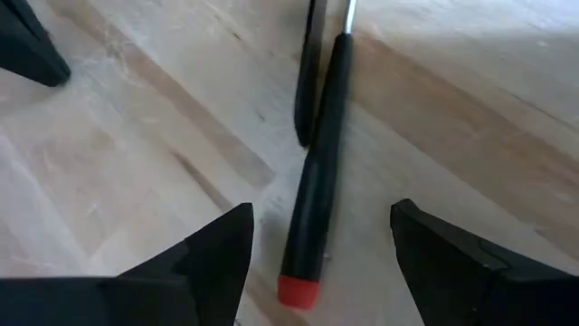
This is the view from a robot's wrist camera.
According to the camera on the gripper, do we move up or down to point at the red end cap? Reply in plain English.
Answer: Down, as the camera sees it.
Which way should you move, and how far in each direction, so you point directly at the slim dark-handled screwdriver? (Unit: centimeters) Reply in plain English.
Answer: Slide 0.3 centimeters to the left and 1.1 centimeters up.
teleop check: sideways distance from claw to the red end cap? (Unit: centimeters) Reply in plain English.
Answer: My estimate is 1.0 centimeters to the left.
